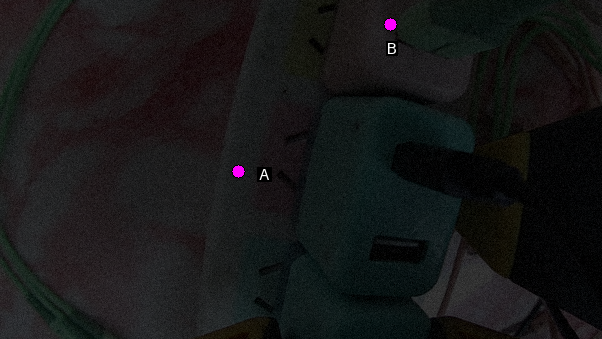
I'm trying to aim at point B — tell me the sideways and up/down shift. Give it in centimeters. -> Translate 1 cm to the right and 7 cm up.
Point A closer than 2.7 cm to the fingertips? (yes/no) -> no
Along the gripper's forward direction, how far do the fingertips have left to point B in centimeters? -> 2 cm from the fingertips.
